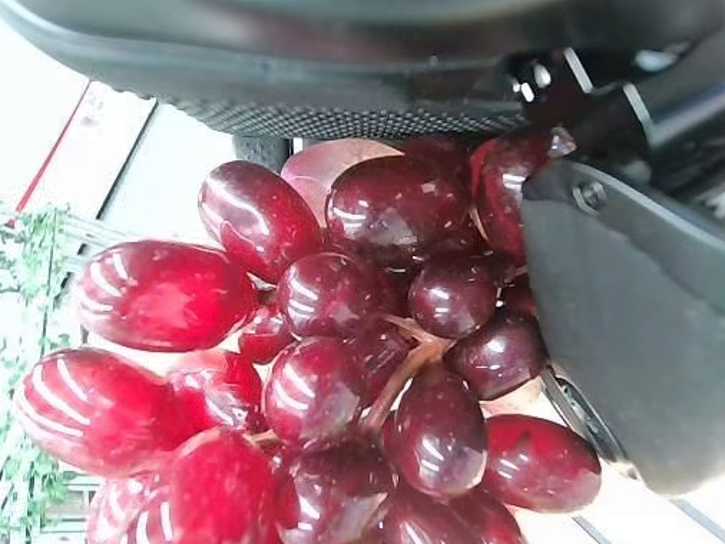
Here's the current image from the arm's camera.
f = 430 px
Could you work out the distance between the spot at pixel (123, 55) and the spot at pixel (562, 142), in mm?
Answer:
Around 66 millimeters, point to point.
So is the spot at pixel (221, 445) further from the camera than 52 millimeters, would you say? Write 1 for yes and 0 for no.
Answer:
1
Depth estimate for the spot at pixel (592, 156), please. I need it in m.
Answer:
Its depth is about 0.061 meters.
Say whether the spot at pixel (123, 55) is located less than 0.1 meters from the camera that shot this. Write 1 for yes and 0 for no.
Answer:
1
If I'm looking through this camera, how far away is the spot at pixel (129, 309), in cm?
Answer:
7.1 centimeters from the camera.
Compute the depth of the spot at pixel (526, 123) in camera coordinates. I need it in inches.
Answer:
I'd estimate 3.0 inches.
